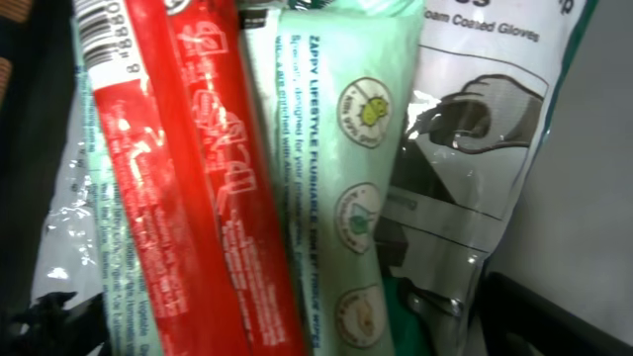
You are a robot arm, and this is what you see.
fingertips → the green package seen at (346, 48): 6.7 centimetres
